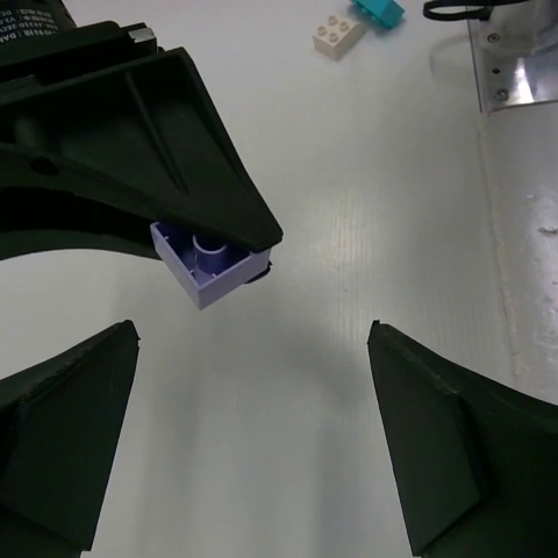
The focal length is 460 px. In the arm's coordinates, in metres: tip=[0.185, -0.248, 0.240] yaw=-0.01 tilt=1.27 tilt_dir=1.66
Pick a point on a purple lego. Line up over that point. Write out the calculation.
Purple lego: at (209, 267)
Spot straight below the gripper: (354, 407)
Offset right in the image ≈ -0.018 m
Offset up in the image ≈ 0.028 m
Image right, in the arm's axes = (cos(yaw), sin(yaw)) = (cos(-0.01), sin(-0.01)) = (1.000, -0.010)
Image up, in the arm's axes = (-sin(yaw), cos(yaw)) = (0.010, 1.000)
Move = offset right × image right + offset up × image up = -0.018 × (1.000, -0.010) + 0.028 × (0.010, 1.000) = (-0.018, 0.028) m
New position = tip + move = (0.185, -0.248) + (-0.018, 0.028) = (0.167, -0.220) m
Distance to move = √((-0.018)² + 0.028²) = 0.033 m
Lined up already (within 0.02 m)? 0.033 ≥ 0.02, so no
